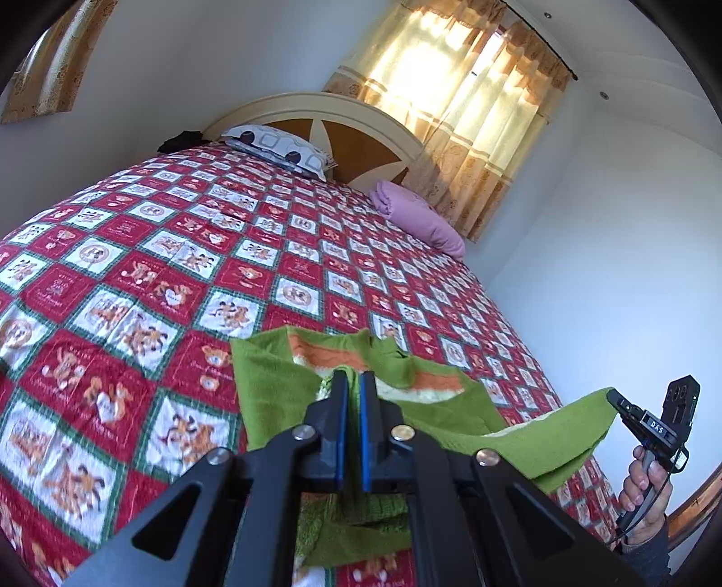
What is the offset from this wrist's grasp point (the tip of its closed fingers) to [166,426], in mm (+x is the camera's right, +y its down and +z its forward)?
(-173, 76, 66)

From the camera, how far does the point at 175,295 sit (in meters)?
0.33

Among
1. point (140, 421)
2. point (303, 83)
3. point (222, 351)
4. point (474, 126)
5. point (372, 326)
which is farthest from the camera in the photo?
point (474, 126)

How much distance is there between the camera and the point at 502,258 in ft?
7.23

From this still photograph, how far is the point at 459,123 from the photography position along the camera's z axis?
1452 millimetres

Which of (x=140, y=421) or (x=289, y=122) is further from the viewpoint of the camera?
(x=289, y=122)

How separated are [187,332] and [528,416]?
0.72 meters

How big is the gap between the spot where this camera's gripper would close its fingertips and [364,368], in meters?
0.27

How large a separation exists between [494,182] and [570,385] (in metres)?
1.52

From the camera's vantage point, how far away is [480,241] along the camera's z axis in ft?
6.86

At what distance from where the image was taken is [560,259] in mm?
1701

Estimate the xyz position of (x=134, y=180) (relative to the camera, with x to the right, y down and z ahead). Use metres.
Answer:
(-0.563, -0.327, 0.490)

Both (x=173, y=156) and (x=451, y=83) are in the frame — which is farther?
(x=451, y=83)

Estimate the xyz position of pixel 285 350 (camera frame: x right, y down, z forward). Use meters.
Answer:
(-0.084, 0.054, 0.339)

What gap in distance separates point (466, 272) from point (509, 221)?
3.533ft

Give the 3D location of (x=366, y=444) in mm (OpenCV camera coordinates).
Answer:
(4, 40, 74)

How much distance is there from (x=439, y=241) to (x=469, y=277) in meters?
0.25

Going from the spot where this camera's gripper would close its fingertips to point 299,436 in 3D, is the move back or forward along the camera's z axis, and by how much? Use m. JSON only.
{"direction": "back", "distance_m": 0.056}

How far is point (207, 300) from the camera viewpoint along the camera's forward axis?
35.4 cm

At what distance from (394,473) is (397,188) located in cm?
169.0

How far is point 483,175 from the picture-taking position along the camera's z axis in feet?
5.52

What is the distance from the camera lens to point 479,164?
1609 millimetres

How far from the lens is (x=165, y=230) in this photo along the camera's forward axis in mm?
410

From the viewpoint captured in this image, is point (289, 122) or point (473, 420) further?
point (289, 122)

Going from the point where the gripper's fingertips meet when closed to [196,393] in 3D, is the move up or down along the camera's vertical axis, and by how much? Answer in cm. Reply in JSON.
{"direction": "down", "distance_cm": 5.5}

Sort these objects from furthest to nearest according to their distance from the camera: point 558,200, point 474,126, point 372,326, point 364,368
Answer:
point 558,200 → point 474,126 → point 372,326 → point 364,368

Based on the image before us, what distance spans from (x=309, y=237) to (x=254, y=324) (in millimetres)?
414
